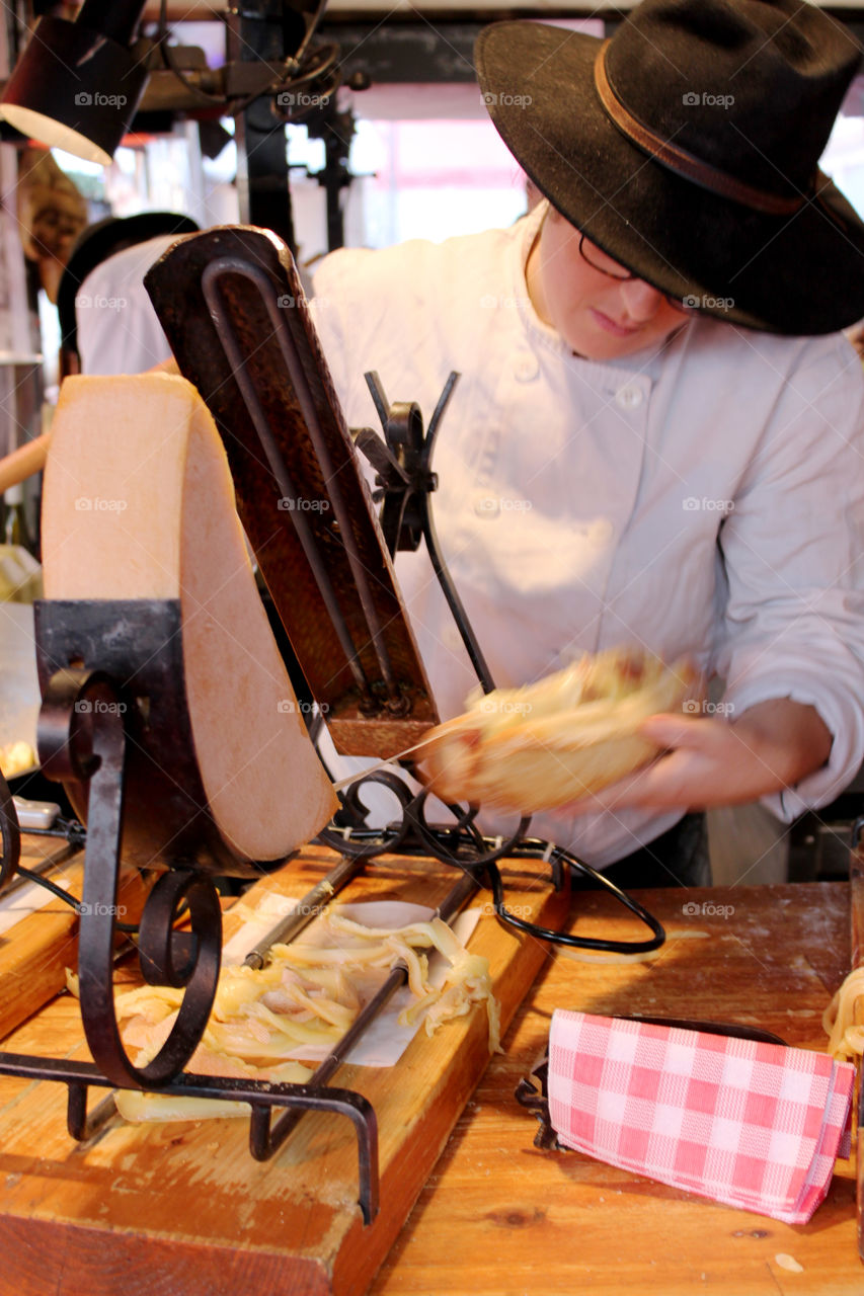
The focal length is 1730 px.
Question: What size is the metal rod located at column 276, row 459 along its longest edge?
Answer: Around 27.5 centimetres, longest side.

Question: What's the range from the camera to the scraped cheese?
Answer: The camera is 95.5 centimetres from the scraped cheese.

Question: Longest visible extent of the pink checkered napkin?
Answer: 18.6 centimetres or so.

